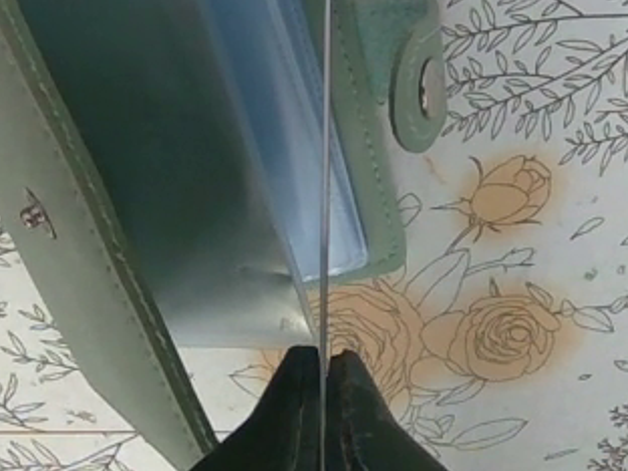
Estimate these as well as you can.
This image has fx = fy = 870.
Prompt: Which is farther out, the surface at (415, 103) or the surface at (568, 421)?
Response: That's the surface at (568, 421).

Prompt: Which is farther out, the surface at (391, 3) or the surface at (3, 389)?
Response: That's the surface at (3, 389).

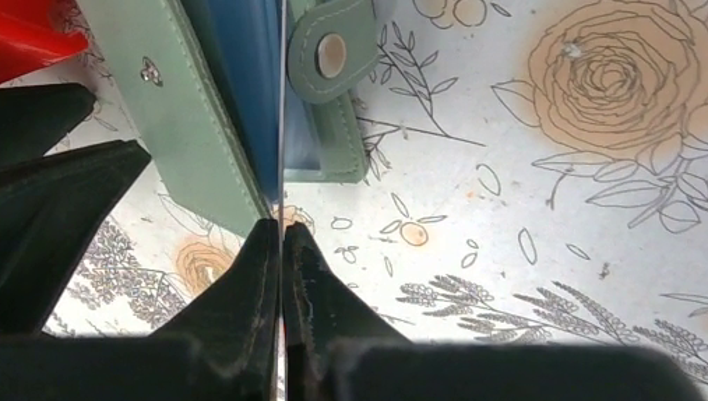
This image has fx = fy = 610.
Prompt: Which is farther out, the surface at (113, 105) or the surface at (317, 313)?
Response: That's the surface at (113, 105).

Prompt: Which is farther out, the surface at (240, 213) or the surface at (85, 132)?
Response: That's the surface at (85, 132).

